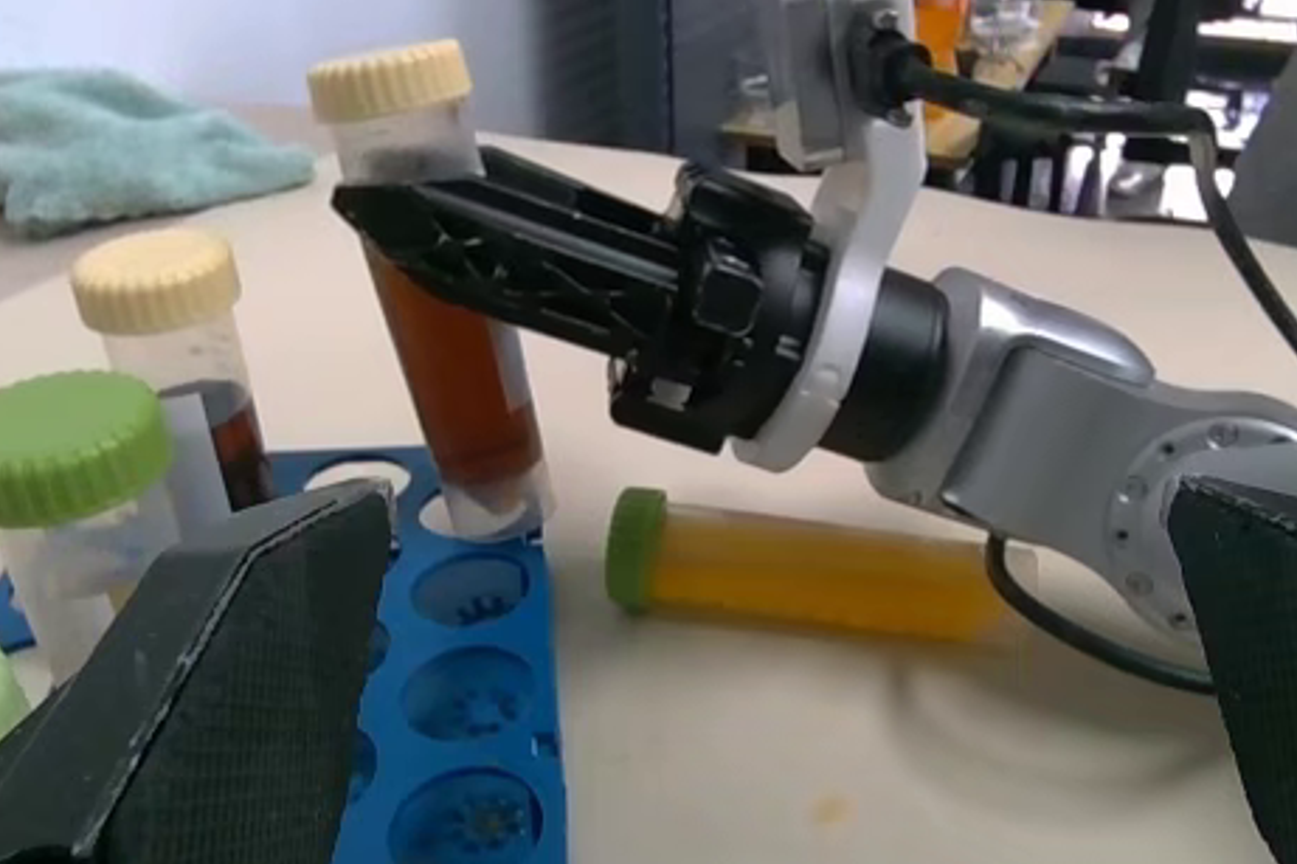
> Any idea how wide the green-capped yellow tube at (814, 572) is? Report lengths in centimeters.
3.0 cm.
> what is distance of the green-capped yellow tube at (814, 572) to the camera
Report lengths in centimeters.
30.3 cm.
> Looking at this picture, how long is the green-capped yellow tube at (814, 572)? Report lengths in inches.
4.3 in.
